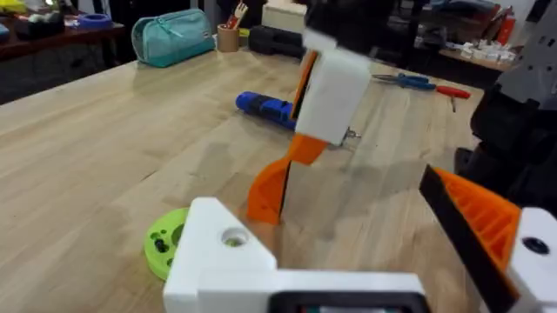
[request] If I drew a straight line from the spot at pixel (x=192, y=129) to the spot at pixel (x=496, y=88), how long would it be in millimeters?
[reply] 426 mm
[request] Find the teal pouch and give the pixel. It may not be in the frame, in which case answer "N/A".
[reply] (x=171, y=36)
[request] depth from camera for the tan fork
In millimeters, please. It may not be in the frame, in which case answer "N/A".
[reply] N/A
